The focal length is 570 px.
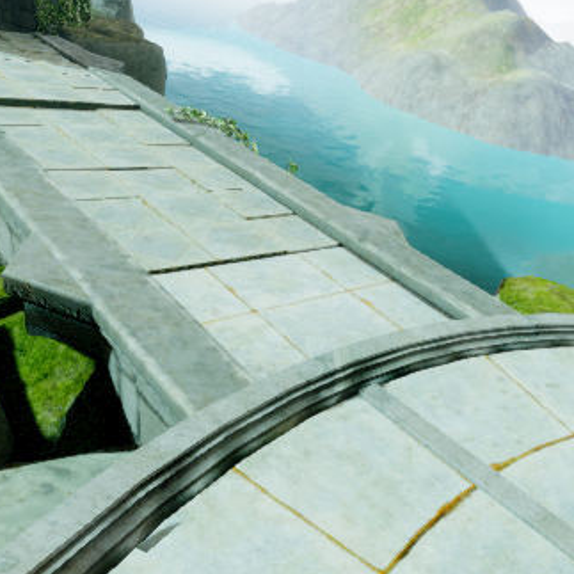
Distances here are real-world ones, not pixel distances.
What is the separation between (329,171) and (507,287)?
3230cm

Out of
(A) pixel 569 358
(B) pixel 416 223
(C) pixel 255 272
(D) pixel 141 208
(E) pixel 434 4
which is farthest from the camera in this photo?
(E) pixel 434 4

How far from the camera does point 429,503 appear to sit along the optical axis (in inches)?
149

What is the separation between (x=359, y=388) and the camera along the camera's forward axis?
4.83 meters

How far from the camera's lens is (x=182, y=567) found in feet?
10.4

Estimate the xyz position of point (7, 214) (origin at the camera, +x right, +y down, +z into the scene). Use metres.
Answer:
(-3.02, -0.74, 6.94)

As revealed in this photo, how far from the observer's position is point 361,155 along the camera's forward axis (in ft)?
149

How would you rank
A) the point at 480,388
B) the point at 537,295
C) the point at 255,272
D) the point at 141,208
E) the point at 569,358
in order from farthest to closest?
the point at 537,295
the point at 141,208
the point at 255,272
the point at 569,358
the point at 480,388

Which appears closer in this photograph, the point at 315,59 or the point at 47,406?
the point at 47,406

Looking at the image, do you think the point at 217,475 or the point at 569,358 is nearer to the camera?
the point at 217,475

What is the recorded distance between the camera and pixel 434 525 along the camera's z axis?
3613 mm

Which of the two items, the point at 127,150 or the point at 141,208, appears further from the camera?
the point at 127,150

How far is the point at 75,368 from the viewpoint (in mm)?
5619

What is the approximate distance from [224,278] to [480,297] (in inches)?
117

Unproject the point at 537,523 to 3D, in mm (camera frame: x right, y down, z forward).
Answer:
(1787, 1681, 3672)

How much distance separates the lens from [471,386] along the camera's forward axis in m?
5.15

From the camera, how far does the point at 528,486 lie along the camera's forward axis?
405 centimetres

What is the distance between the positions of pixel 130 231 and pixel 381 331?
3183mm

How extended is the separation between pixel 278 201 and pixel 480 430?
517cm

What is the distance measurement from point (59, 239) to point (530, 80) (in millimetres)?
46171

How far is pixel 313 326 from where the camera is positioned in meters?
5.89

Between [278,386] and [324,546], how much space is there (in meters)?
1.40

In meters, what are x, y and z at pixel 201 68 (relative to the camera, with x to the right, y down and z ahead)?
(-8.31, -22.30, 65.00)
